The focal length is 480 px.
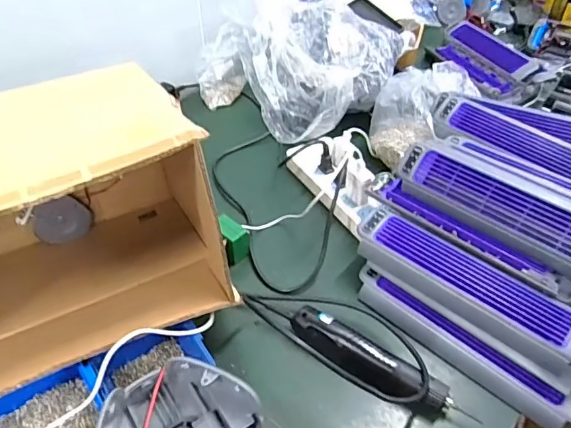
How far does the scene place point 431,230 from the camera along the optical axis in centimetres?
63.1

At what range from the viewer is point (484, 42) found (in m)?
1.16

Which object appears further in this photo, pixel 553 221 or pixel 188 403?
pixel 553 221

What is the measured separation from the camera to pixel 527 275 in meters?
0.57

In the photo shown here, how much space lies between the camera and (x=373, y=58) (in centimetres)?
91.1

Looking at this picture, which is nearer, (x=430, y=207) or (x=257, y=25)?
(x=430, y=207)

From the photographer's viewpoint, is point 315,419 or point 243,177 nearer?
point 315,419

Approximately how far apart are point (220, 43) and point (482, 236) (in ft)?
2.22

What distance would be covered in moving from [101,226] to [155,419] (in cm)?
53.4

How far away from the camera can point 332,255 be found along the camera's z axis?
74.0 cm

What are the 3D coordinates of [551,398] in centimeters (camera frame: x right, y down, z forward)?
(30.4, 21.1, 53.7)

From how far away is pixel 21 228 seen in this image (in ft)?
2.27

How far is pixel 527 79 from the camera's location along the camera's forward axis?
3.362ft

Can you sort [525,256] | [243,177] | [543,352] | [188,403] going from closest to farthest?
[188,403]
[543,352]
[525,256]
[243,177]

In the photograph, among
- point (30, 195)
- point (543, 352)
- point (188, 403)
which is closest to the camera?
point (188, 403)

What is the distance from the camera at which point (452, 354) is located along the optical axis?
1.950ft

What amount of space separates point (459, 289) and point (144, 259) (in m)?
0.43

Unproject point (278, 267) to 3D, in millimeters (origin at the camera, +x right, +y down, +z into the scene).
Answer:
(-11, 84, 738)

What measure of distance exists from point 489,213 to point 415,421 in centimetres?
27.5

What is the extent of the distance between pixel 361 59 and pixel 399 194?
307mm

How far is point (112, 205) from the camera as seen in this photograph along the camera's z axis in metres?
0.74

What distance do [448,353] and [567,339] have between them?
0.14 meters

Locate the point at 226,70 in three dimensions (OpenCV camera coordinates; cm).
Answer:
(-12.8, -31.2, 104.5)
